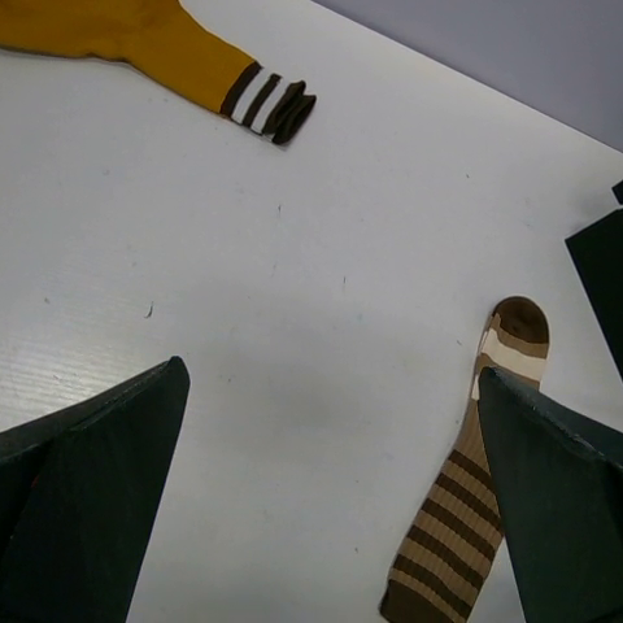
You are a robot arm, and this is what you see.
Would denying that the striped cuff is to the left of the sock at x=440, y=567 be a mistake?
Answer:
yes
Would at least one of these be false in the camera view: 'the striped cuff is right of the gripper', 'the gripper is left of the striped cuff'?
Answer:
yes
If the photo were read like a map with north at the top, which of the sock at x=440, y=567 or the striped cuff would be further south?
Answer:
the sock
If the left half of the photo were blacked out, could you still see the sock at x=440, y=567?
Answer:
yes
